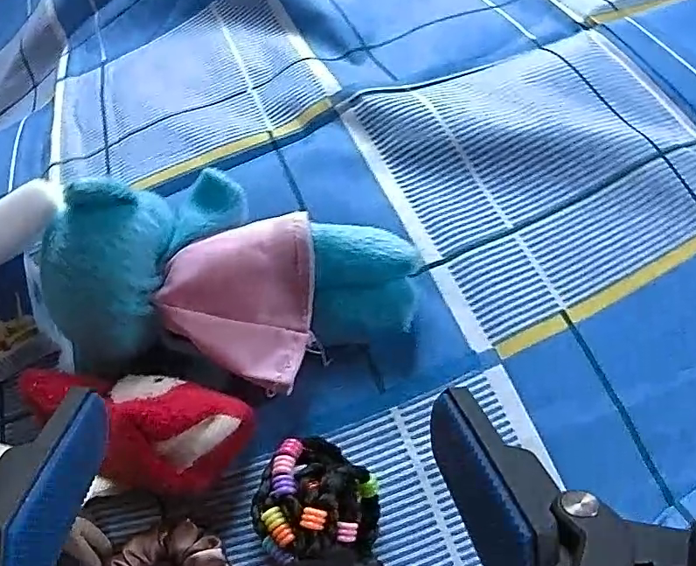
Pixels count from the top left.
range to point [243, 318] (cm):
19.2
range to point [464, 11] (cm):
30.8
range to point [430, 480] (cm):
17.8
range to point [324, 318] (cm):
19.7
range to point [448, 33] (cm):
29.9
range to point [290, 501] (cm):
15.4
